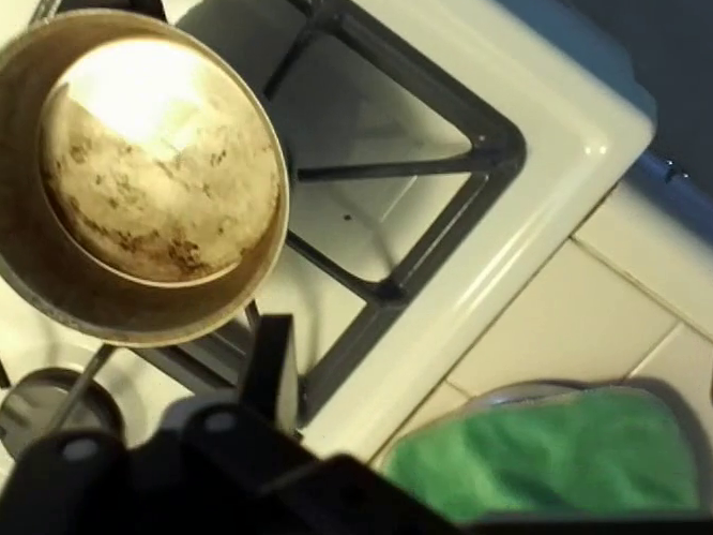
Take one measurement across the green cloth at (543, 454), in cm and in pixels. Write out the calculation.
Real size ≈ 17.2 cm
Opposite edges: (385, 464), (690, 446)
Size in pixels = √((690 − 385)² + (464 − 446)²) = 306 px
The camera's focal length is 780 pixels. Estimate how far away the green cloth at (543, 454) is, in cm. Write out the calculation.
Depth = focal length × real size ÷ size in pixels = 780 × 17.2 ÷ 306 = 43.8 cm
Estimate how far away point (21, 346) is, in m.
0.538
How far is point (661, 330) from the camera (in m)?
0.446
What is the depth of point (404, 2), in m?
0.407
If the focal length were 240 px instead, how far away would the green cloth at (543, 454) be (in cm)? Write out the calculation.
Depth = focal length × real size ÷ size in pixels = 240 × 17.2 ÷ 306 = 13.5 cm
